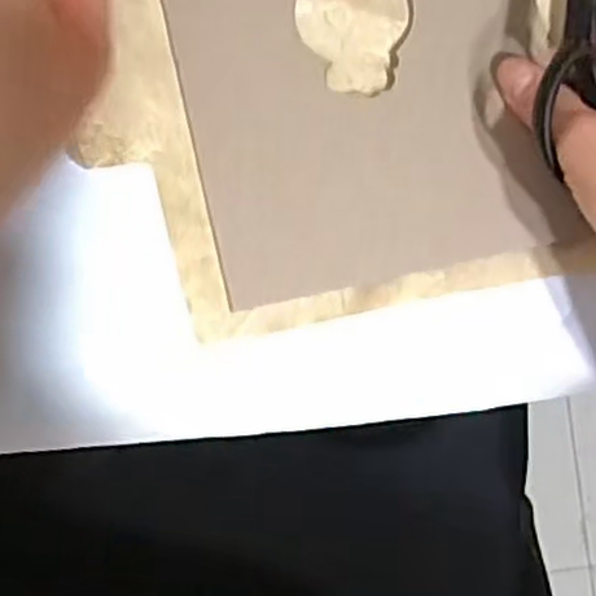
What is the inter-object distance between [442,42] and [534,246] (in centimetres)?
9.2

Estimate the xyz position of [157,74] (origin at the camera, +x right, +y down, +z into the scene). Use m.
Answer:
(-0.056, -0.090, 0.352)

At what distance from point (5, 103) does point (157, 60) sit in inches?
4.06

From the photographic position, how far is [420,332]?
0.35m

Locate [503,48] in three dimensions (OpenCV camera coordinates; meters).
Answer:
(0.084, -0.102, 0.361)

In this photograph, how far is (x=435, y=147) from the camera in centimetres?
36.0

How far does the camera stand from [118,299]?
13.44 inches

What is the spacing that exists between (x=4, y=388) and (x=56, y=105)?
0.377 feet

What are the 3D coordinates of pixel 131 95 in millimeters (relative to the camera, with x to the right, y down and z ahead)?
(-66, -81, 349)

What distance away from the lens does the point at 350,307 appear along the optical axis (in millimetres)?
354

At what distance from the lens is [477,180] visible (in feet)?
1.18

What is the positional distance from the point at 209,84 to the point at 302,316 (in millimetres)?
101

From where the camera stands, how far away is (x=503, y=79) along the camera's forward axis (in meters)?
0.36

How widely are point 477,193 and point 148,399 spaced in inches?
6.05

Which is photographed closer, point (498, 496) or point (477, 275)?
point (477, 275)

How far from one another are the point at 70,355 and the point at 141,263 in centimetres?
4.4

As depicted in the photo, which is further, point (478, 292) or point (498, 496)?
point (498, 496)

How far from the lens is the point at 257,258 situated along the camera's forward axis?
352 millimetres

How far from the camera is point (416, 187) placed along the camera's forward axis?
359 millimetres

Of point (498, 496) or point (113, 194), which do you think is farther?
point (498, 496)

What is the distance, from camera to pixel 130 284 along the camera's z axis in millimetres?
343
